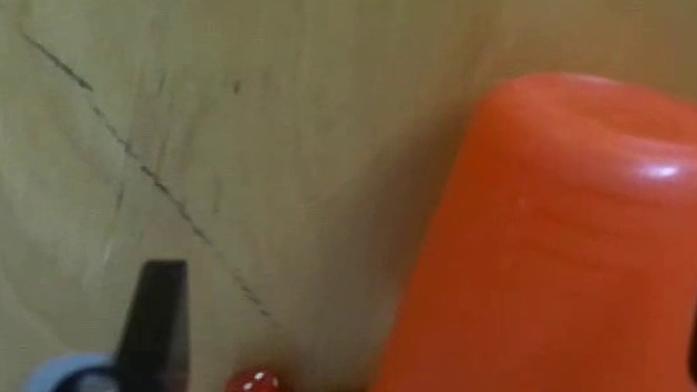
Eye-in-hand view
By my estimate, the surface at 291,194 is 247 mm from the camera.
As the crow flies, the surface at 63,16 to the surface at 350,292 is 106 mm.
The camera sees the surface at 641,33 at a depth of 221 mm.
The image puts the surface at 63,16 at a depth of 227 mm.
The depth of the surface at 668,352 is 197 mm.
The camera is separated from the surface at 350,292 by 262 mm.
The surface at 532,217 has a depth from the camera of 191 mm.
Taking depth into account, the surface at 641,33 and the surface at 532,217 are 59 mm apart.
